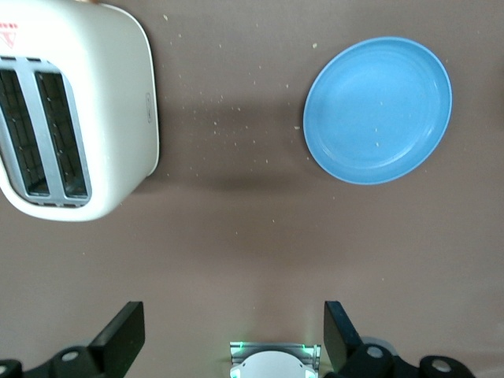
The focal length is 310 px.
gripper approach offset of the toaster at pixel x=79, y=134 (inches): 5
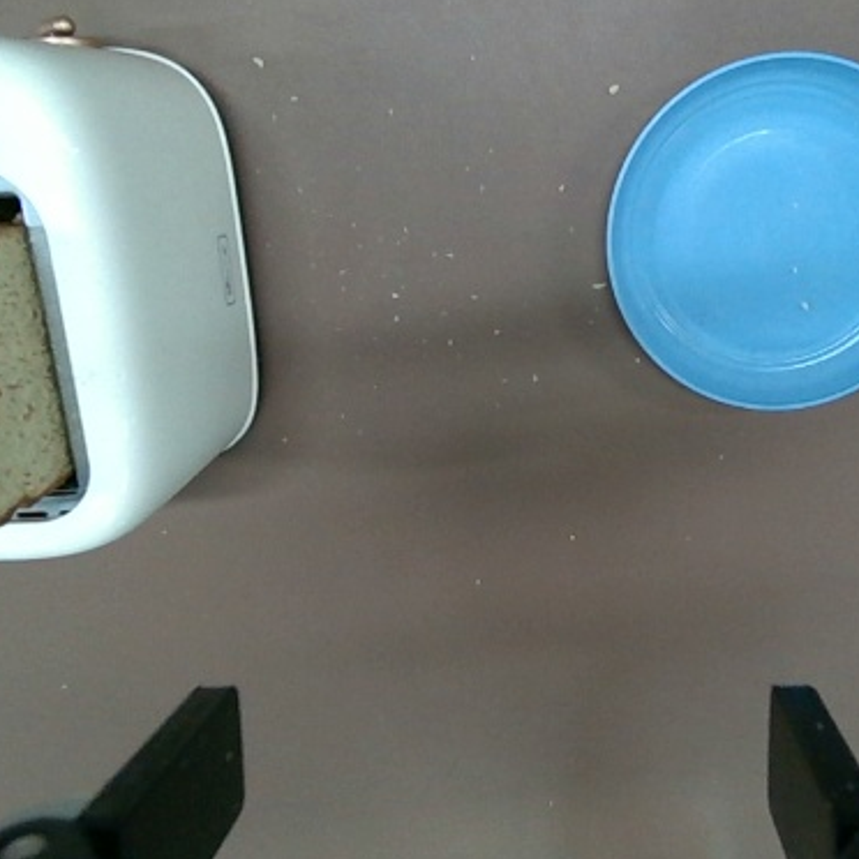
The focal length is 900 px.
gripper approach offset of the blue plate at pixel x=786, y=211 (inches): 14
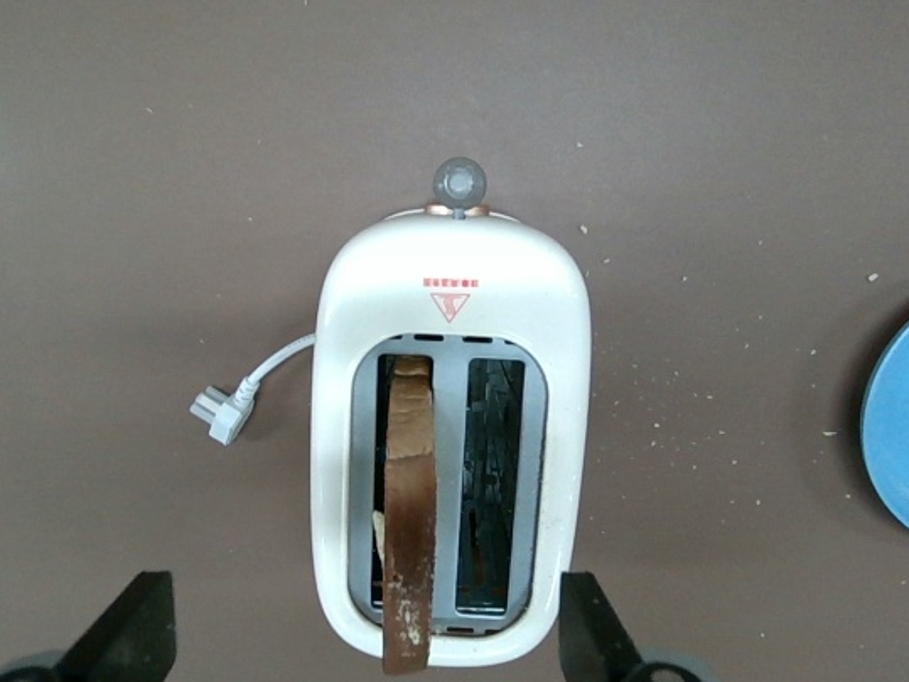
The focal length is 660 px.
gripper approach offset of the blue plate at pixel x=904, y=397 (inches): 11
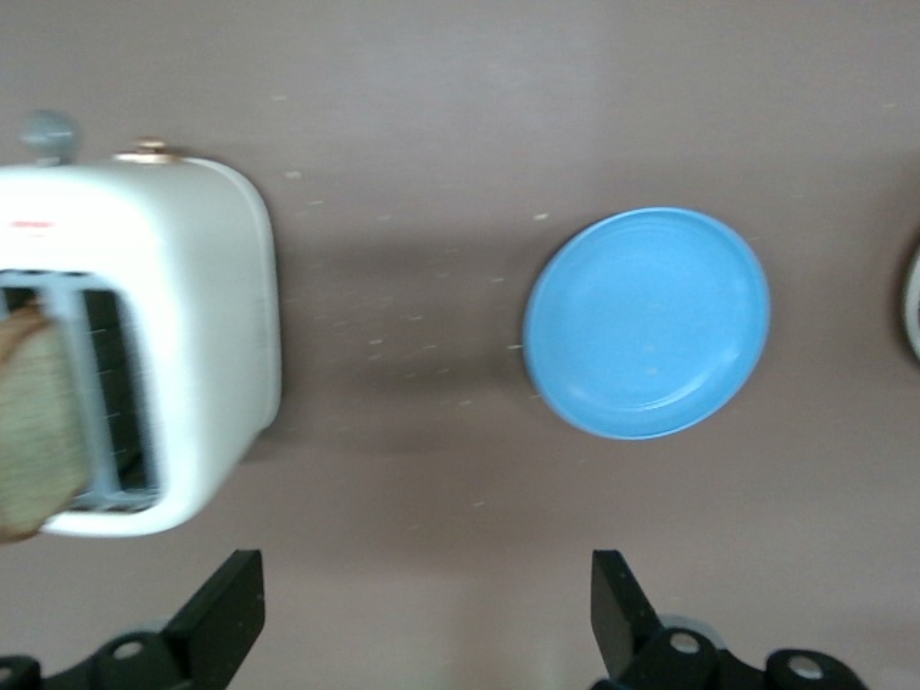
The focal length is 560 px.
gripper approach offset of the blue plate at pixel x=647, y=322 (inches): 12
